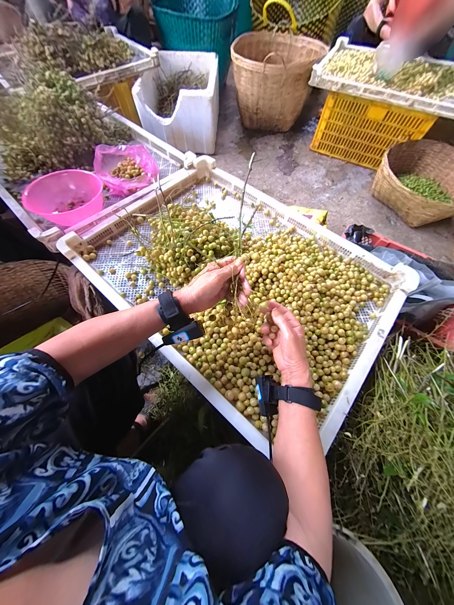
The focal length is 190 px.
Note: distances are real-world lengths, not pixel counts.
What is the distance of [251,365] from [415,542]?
46.4 cm

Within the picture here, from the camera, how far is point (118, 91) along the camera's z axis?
109.0cm

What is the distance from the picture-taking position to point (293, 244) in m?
0.594

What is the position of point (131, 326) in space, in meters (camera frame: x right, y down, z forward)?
(-0.146, 0.036, 0.293)

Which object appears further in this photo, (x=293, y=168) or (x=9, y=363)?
(x=293, y=168)

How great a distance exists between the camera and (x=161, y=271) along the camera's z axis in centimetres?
53.0

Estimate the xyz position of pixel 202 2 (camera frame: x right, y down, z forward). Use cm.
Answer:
(-19.2, -235.0, 150.8)

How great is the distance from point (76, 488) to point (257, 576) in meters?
0.194

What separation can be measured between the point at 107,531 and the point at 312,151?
1860 millimetres

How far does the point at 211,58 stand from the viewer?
1.254 m

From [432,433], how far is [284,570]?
368 millimetres

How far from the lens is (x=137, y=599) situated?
0.493 feet

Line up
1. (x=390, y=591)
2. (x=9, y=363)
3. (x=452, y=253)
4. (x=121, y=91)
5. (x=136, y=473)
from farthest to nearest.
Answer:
(x=121, y=91) > (x=452, y=253) > (x=390, y=591) > (x=136, y=473) > (x=9, y=363)

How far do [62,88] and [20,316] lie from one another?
851 mm

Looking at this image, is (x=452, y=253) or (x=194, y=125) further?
(x=194, y=125)

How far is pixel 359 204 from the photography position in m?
1.125

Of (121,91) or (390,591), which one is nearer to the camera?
(390,591)

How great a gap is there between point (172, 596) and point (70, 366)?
0.826ft

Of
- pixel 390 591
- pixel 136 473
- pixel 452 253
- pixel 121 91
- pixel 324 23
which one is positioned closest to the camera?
pixel 136 473

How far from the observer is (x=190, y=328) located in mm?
328

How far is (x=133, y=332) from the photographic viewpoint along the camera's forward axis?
0.298m

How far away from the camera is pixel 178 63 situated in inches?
50.74

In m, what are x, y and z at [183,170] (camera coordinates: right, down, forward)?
(-0.160, -0.490, 0.713)
